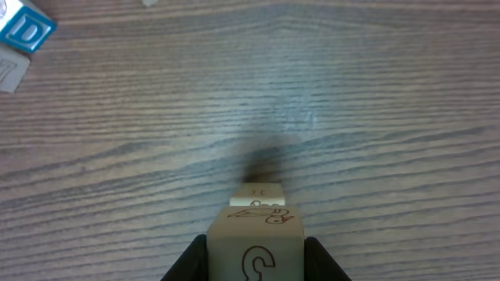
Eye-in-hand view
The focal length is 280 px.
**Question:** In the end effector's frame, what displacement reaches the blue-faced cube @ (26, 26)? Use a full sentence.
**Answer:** Along the gripper's own axes, the blue-faced cube @ (26, 26) is offset from the fingertips by 6.6 inches to the left, 2.8 inches up and 5.4 inches forward.

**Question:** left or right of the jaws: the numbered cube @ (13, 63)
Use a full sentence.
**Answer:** With the gripper as reference, the numbered cube @ (13, 63) sits to the left.

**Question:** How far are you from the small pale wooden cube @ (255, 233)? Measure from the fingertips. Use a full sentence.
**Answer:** Measured at the fingertips, my distance to the small pale wooden cube @ (255, 233) is 0.7 inches.

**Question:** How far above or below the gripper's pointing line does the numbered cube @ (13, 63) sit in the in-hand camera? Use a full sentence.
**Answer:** In the wrist camera image, the vertical offset of the numbered cube @ (13, 63) from the gripper's pointing line is 1.8 inches up.

